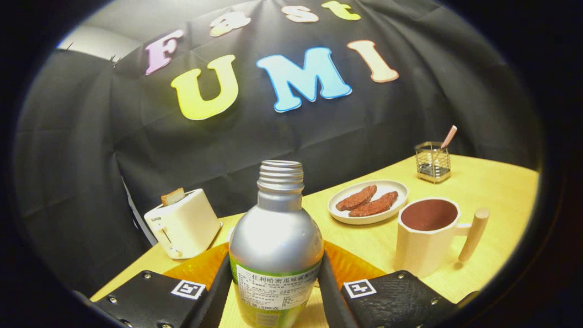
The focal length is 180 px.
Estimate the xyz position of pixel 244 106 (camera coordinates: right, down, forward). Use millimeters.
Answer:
(-182, -263, 660)

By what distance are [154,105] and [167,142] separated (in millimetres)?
239

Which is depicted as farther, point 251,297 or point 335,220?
point 335,220

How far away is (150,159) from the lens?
649 mm

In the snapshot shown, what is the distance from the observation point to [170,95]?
2.083 feet

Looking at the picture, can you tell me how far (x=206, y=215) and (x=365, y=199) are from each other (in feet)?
1.40

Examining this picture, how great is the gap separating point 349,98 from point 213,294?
0.79 meters

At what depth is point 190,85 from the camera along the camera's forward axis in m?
0.64

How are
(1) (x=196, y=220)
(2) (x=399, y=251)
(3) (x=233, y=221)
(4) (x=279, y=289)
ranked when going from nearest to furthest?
1. (4) (x=279, y=289)
2. (2) (x=399, y=251)
3. (1) (x=196, y=220)
4. (3) (x=233, y=221)

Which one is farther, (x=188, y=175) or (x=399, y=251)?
(x=188, y=175)

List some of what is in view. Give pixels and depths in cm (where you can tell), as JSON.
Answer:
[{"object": "orange coaster", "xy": [194, 267], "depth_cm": 8.3}, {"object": "cream cup", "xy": [423, 240]}, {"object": "silver bottle", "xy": [276, 235], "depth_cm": 9.3}, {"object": "white plate", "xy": [343, 215]}, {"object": "wire holder", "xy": [432, 162]}, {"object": "wooden table", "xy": [492, 196]}]

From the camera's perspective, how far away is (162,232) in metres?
0.32

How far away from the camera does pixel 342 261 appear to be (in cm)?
10.0

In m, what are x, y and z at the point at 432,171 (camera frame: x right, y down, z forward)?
(0.418, 0.019, 0.415)

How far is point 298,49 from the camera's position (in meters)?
0.65

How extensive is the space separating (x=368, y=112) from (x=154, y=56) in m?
1.18

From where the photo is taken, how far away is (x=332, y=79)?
0.67 metres

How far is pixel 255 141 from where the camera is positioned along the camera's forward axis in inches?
26.58
